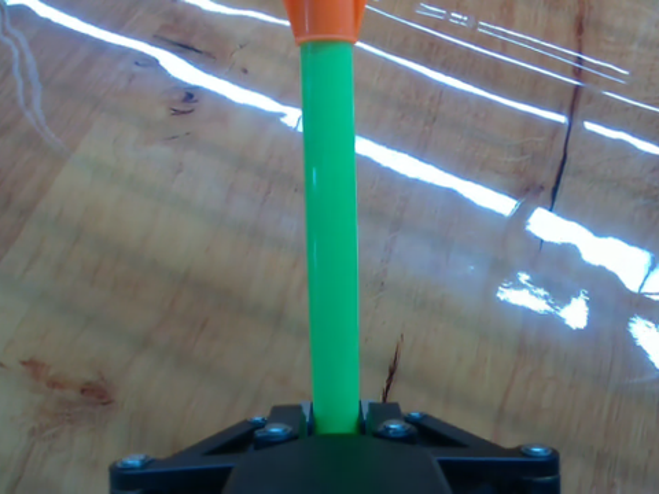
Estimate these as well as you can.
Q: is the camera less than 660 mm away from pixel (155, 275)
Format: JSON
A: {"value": true}
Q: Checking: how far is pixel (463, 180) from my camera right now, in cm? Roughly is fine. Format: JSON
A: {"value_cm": 37}
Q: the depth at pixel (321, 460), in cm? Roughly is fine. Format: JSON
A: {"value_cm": 11}
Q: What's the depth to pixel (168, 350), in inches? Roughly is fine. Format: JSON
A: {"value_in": 13}
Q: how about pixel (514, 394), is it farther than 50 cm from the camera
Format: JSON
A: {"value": false}
